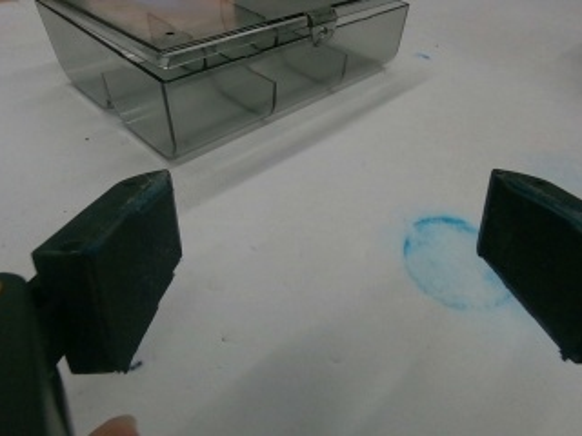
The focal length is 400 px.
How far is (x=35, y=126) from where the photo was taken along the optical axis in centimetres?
21.1

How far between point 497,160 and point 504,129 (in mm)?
37

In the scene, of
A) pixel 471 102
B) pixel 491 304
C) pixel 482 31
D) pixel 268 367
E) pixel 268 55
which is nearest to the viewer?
pixel 268 367

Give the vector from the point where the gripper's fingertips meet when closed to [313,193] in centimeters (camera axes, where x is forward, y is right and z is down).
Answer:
(7.8, 0.1, -0.7)

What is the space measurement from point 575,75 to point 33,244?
1.237 ft

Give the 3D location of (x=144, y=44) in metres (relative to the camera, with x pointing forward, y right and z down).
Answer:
(0.166, -0.061, -0.072)

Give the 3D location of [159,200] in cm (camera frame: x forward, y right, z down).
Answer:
(9.1, -3.0, -0.4)

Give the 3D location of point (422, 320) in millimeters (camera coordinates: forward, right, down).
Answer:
(140, 48, 37)

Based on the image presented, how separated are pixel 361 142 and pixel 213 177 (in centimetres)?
8.3

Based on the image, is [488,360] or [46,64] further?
[46,64]

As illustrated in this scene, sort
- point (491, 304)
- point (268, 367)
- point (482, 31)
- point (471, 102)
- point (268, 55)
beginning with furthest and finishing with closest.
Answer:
point (482, 31) → point (471, 102) → point (268, 55) → point (491, 304) → point (268, 367)

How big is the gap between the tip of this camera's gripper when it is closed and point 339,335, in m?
0.053

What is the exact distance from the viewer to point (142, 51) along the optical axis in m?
0.167

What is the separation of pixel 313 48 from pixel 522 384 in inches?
7.29

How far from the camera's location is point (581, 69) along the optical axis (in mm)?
310

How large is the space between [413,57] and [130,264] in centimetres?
29.4

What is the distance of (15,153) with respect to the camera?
0.194 metres

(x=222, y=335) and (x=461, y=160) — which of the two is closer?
(x=222, y=335)

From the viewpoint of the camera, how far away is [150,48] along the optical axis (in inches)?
6.46

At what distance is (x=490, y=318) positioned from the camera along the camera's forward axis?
142 millimetres

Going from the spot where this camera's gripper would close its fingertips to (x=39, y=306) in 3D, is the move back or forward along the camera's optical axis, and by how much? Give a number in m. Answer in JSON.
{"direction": "back", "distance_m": 0.040}

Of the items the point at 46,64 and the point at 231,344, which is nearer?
the point at 231,344

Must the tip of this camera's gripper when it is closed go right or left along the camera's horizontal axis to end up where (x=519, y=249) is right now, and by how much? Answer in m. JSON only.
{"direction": "right", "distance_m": 0.041}

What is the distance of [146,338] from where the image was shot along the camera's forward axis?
0.131 m

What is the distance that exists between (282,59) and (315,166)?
5.9 centimetres

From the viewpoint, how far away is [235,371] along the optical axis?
0.124 metres

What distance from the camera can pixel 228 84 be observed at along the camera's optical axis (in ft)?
0.622
